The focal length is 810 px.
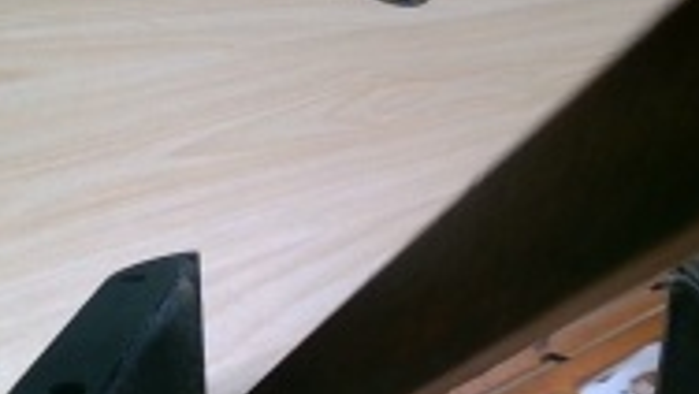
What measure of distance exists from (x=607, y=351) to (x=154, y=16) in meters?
0.238

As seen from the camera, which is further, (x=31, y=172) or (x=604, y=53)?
(x=604, y=53)

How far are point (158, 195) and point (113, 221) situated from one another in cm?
2.1

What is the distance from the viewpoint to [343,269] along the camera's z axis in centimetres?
29.7

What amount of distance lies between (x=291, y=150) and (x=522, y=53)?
0.168m

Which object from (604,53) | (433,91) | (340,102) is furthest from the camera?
(604,53)

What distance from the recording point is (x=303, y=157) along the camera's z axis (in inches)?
13.02

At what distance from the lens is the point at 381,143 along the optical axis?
1.154ft

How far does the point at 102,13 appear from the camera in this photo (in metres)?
0.351

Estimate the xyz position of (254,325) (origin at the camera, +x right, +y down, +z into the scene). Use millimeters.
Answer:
(-32, 43, 269)

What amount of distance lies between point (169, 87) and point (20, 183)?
0.079 meters

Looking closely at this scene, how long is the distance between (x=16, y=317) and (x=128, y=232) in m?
0.049

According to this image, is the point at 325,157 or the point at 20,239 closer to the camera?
the point at 20,239

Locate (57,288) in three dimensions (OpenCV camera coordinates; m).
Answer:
(-0.092, 0.029, 0.255)

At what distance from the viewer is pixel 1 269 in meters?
0.254

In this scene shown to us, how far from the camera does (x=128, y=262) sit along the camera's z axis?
27.1 centimetres

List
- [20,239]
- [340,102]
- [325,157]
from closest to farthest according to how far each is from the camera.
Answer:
[20,239] < [325,157] < [340,102]

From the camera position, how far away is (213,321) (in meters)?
0.265

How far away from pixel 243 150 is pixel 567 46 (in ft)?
0.733

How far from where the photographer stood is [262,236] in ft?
0.973

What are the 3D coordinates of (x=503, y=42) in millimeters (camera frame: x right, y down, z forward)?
(83, -82, 439)

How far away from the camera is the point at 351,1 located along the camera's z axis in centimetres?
41.7

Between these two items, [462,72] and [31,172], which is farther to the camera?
[462,72]
